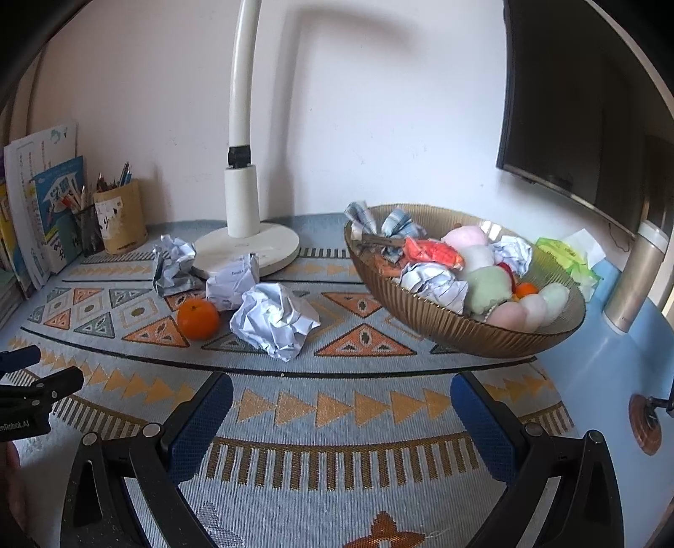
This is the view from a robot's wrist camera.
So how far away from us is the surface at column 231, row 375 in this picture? around 18.1 cm
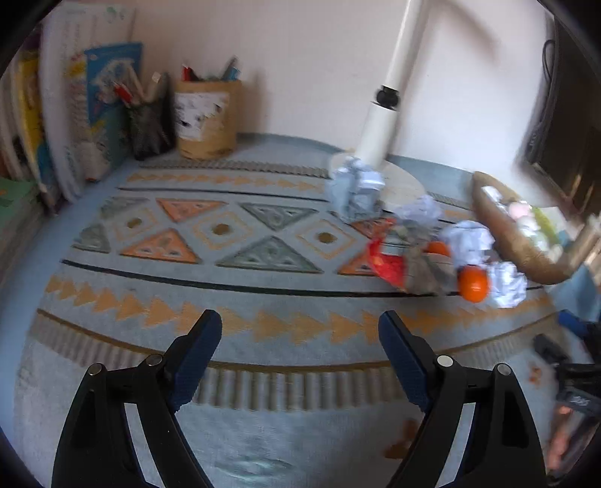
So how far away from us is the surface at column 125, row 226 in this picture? around 19.0 cm
